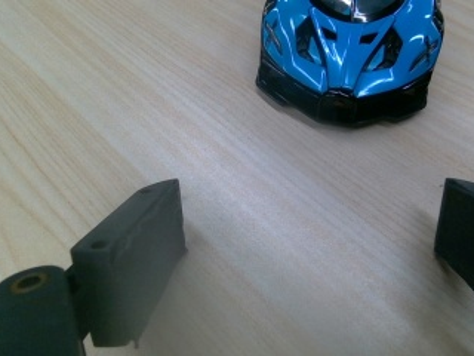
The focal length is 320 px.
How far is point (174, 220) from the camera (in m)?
0.08
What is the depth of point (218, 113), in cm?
12.8
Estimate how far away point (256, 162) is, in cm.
11.8
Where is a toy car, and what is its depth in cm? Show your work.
Pixel: (351, 55)
Endpoints: (259, 62), (434, 62)
Size in pixels = 434 - 259 = 175 px
Actual size ≈ 6.5 cm
Depth = focal length × actual size / size in pixels = 320 × 6.5 / 175 = 11.9 cm
